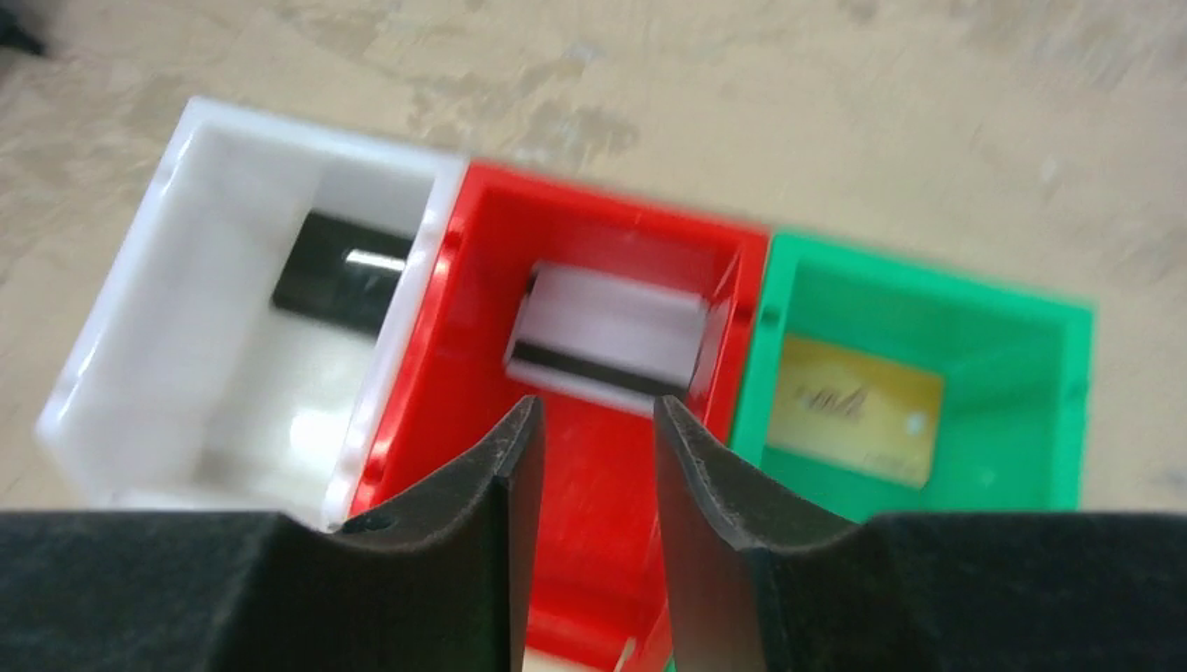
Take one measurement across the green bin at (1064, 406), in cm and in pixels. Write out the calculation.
True size ≈ 12.2 cm
Edges: (748, 359), (1086, 432)
Size in pixels = √((1086 - 748)² + (432 - 359)²) = 346 px
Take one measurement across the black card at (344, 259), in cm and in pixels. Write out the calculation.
True size ≈ 5.2 cm
Edges: (325, 322), (355, 224)
Size in pixels = √((355 - 325)² + (322 - 224)²) = 102 px
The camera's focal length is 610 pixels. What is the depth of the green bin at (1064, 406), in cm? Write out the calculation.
Distance from the camera = focal length · true size / size in pixels = 610 · 12.2 / 346 = 21.5 cm
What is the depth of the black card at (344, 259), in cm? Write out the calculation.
Distance from the camera = focal length · true size / size in pixels = 610 · 5.2 / 102 = 31.1 cm
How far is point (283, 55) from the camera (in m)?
0.34
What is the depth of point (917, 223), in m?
0.31
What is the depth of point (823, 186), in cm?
31.8
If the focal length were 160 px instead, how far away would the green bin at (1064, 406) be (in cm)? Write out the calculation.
Distance from the camera = focal length · true size / size in pixels = 160 · 12.2 / 346 = 5.6 cm
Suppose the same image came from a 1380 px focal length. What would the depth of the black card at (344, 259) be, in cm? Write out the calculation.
Distance from the camera = focal length · true size / size in pixels = 1380 · 5.2 / 102 = 70.4 cm
